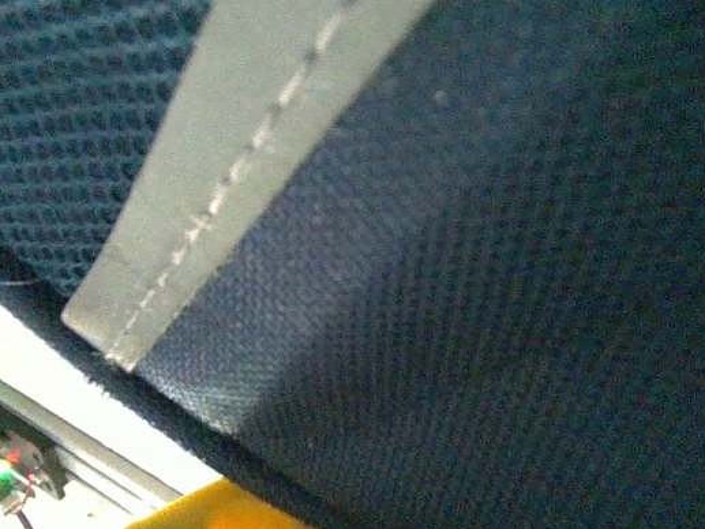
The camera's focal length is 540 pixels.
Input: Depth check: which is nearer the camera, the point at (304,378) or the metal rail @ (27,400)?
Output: The point at (304,378).
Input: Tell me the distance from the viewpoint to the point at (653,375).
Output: ~56 millimeters.
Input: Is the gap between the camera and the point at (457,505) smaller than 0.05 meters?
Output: No.
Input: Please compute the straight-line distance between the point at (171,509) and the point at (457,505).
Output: ~36 millimeters.
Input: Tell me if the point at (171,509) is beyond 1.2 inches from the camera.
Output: Yes.
